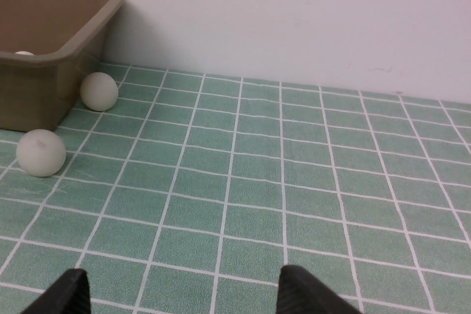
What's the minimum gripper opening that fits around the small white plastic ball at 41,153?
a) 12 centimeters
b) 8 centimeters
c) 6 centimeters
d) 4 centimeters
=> d)
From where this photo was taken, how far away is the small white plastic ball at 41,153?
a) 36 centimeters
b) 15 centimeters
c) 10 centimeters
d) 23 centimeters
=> a)
